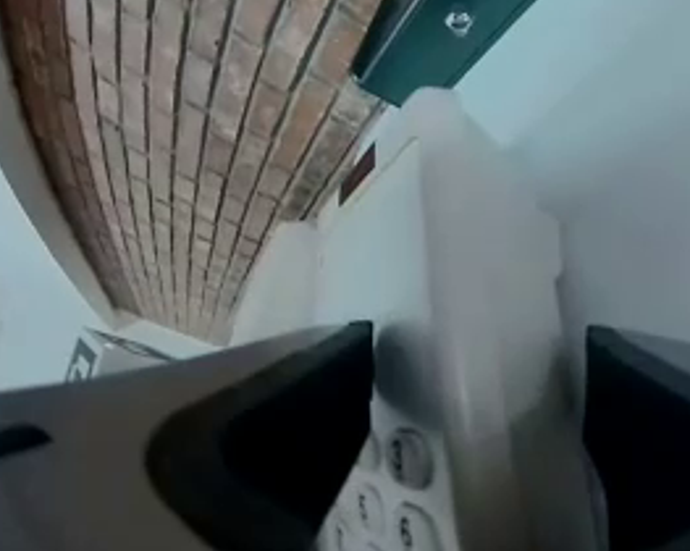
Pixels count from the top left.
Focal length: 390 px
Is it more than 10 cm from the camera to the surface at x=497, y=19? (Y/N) Y
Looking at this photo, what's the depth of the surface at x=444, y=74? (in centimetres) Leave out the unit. 27.5
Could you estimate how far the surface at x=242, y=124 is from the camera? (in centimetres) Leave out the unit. 64.8
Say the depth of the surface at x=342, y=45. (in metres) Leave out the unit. 0.450
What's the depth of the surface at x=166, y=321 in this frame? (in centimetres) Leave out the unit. 236.7
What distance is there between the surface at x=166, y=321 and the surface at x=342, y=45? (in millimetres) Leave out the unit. 2226
